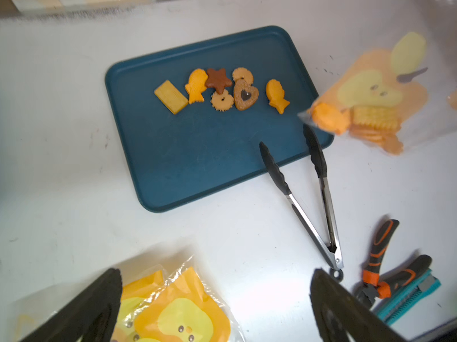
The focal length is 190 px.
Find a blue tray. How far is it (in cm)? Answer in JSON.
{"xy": [193, 153], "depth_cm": 33.4}
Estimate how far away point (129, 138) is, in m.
0.329
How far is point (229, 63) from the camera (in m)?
0.380
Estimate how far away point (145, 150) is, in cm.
32.7
